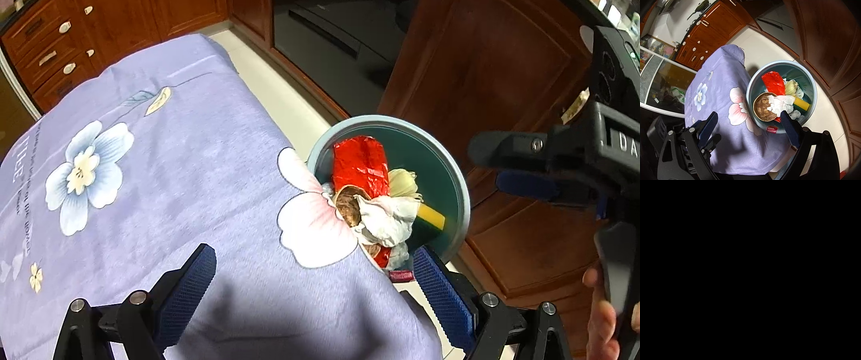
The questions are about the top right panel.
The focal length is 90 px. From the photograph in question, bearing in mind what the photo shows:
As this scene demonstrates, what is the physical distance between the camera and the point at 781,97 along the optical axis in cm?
26.7

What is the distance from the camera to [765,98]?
307mm

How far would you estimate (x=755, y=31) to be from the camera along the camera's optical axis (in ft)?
3.479

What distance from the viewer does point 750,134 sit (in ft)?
0.645

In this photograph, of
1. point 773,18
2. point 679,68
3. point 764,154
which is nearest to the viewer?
point 764,154

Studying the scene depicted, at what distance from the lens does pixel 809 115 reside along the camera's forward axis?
173 mm

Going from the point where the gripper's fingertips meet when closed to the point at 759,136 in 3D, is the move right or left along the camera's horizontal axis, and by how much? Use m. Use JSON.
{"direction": "right", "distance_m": 0.028}

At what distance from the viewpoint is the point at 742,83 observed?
1.065 feet

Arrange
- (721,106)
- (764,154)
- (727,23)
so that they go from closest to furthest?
(764,154) < (721,106) < (727,23)

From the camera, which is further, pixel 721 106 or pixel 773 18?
pixel 773 18

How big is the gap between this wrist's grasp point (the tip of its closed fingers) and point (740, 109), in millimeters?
110

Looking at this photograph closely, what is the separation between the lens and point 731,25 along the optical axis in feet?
3.382

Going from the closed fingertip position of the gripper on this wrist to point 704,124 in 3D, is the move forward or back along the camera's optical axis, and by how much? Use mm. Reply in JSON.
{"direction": "back", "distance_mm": 51}

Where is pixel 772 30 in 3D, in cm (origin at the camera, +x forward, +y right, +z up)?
(58.0, 19.8, 50.0)

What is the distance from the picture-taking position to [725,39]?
1.197m

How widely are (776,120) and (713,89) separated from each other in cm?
28.1

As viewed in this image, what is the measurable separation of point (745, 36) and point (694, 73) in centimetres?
116.4

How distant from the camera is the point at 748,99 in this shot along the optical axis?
288 millimetres

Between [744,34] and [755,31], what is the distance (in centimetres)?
22.6

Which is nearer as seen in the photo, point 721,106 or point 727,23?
point 721,106

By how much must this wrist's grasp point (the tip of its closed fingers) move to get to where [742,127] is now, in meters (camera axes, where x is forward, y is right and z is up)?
(0.083, -0.021, -0.065)

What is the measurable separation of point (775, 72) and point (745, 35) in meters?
1.239

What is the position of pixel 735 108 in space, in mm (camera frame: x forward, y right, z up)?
(243, -42, -55)

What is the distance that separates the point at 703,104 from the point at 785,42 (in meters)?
0.707

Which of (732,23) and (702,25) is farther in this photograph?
(732,23)

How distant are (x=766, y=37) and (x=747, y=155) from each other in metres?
1.115

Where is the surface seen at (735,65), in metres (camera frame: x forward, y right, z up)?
(0.373, -0.063, 0.112)
